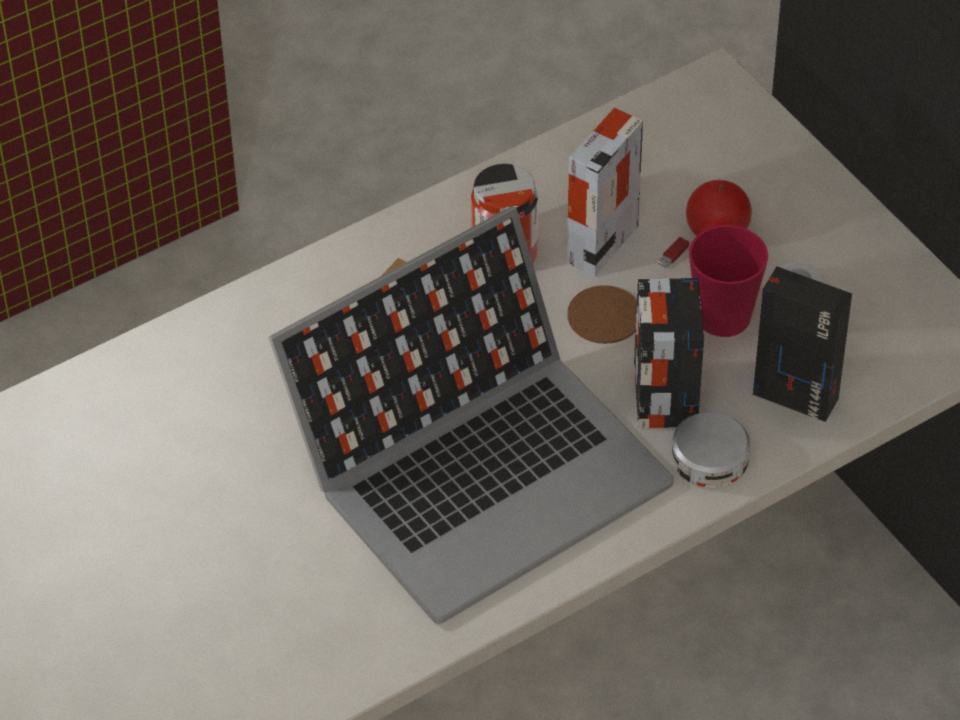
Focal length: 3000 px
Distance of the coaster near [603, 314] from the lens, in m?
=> 3.43
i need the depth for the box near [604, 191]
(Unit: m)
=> 3.38
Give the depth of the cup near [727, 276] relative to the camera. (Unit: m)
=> 3.43
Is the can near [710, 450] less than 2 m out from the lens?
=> nope
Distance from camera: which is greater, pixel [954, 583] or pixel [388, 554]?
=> pixel [954, 583]
